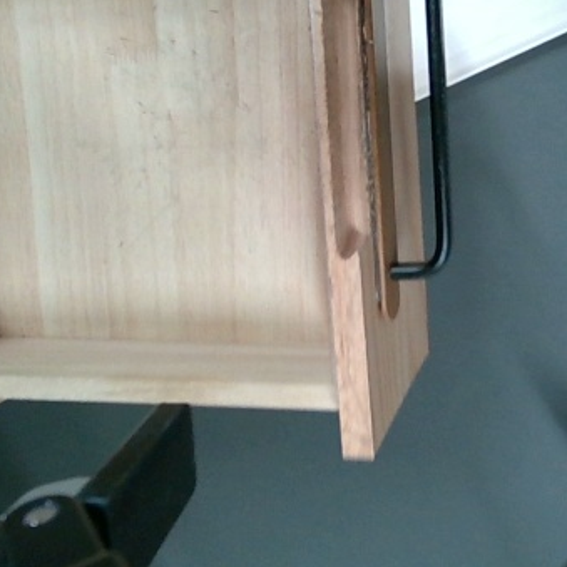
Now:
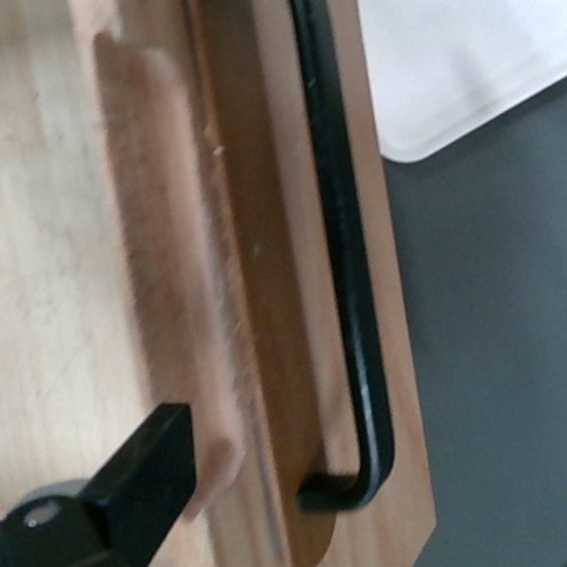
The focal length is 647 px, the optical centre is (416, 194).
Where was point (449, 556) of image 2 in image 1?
[396, 432]
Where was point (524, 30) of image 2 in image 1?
[497, 13]
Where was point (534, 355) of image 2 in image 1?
[481, 265]
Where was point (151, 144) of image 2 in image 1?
[335, 31]
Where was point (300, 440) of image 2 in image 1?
[389, 238]
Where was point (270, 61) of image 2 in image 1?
out of view
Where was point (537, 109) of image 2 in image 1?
[501, 74]
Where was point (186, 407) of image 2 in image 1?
on the gripper
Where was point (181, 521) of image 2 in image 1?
[340, 259]
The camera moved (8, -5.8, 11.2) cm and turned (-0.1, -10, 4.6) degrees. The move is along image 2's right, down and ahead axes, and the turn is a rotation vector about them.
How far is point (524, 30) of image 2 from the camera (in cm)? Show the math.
In image 1: (497, 13)
Lens distortion: small
Corrected for the turn = (497, 13) rotated by (0.1, 10, -4.6) degrees = (600, -6)
Parallax in x = 600 − 524 = 76 px
Pixels from centre = 600 − 416 = 184 px
Depth = (focal length × move right − pixels from centre × move ahead) / parallax = (647 × 8 − 184 × 11.2) / 76 = (5176 − 2060.8) / 76 = 3115.2 / 76 = 41.0 cm
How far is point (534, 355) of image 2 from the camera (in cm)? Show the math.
In image 1: (481, 265)
Lens distortion: small
Corrected for the turn = (481, 265) rotated by (0.1, 10, -4.6) degrees = (604, 256)
Parallax in y = 256 − 355 = -99 px
Pixels from centre = 256 − 194 = 62 px
Depth = (focal length × move down − pixels from centre × move ahead) / parallax = (647 × (-5.8) − 62 × 11.2) / (-99) = (-3752.6 − 694.4) / (-99) = -4447 / (-99) = 44.9 cm
